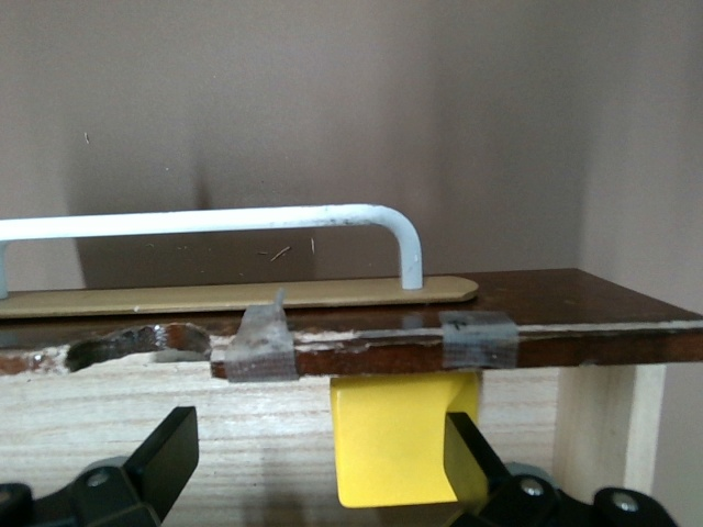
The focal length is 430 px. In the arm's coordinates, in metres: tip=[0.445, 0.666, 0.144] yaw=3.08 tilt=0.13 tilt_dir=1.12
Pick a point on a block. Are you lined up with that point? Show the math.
Block: pixel (395, 439)
Spot straight below the gripper: (326, 419)
Error right in the image ~ 0.026 m
Error up in the image ~ 0.001 m
Image right, in the arm's axes = (cos(yaw), sin(yaw)) = (cos(3.08), sin(3.08)) = (-0.998, 0.062)
Image up, in the arm's axes = (-sin(yaw), cos(yaw)) = (-0.062, -0.998)
Move = error right * image right + error up * image up = 0.026 * (-0.998, 0.062) + 0.001 * (-0.062, -0.998) = (-0.026, 0.001) m
New position = tip + move = (0.445, 0.666) + (-0.026, 0.001) = (0.419, 0.667) m
Length of the move = sqrt((-0.026)**2 + 0.001**2) = 0.026 m
Lined up (within 0.02 m)? 0.026 >= 0.02, so no
